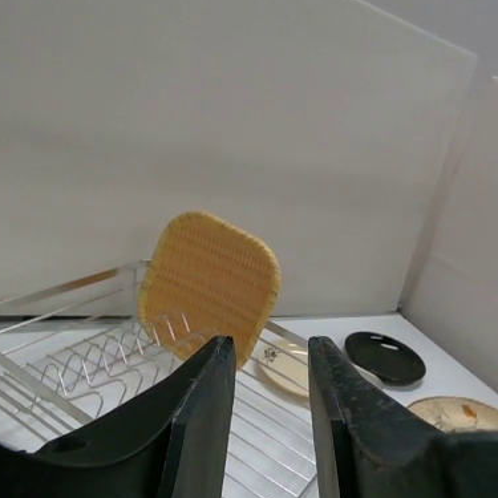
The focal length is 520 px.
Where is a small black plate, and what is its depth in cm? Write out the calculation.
Position in the image: (384, 356)
Edge pixels: (350, 335), (420, 379)
Span in the image = √((420 − 350)² + (379 − 335)²) = 83 px
True span ≈ 14.4 cm
Depth = focal length × true span ÷ span in the image = 520 × 14.4 ÷ 83 = 90.2 cm
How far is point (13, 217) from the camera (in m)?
0.683
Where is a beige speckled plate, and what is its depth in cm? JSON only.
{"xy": [449, 413], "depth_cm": 79.6}
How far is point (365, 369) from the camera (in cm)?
86.4
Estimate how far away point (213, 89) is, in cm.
73.8
